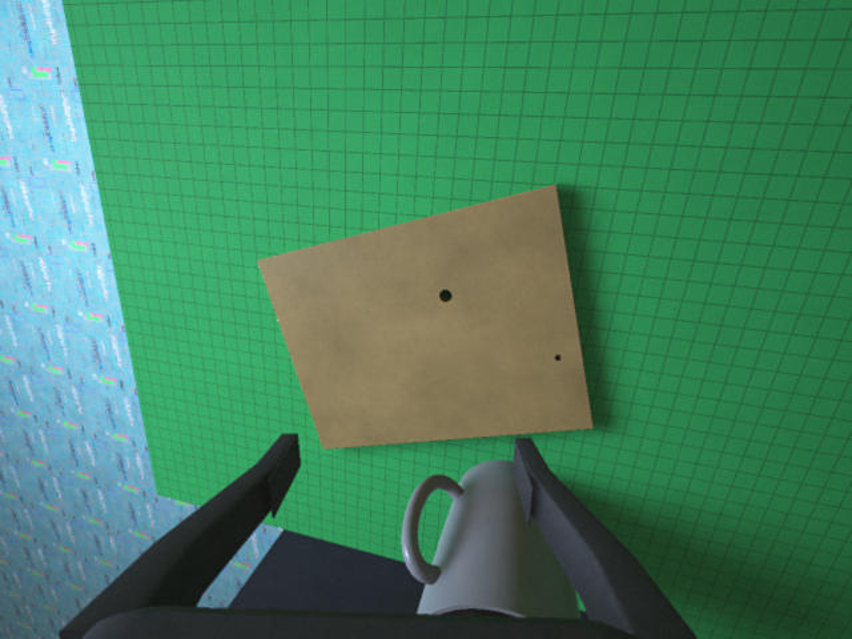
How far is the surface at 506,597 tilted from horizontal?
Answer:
89°
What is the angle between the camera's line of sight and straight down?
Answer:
22°
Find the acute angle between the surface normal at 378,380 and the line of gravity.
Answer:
0°
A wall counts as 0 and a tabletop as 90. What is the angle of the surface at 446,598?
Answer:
2°
